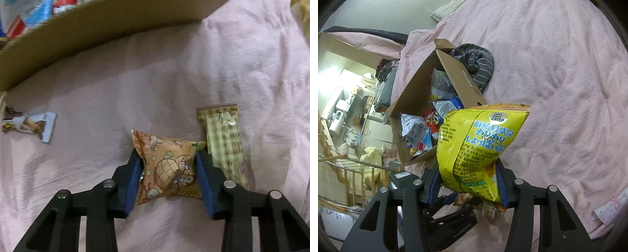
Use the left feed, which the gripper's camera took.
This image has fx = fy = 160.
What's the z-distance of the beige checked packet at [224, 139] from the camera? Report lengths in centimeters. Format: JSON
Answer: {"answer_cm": 11}
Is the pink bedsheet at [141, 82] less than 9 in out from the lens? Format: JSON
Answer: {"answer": true}
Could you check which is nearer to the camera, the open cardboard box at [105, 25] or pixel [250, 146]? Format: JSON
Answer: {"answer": "open cardboard box at [105, 25]"}
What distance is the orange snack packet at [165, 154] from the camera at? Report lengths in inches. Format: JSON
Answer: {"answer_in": 4}
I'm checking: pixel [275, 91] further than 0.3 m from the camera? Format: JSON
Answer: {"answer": false}
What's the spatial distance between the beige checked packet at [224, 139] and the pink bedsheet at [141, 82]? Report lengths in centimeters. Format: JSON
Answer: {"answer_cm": 8}
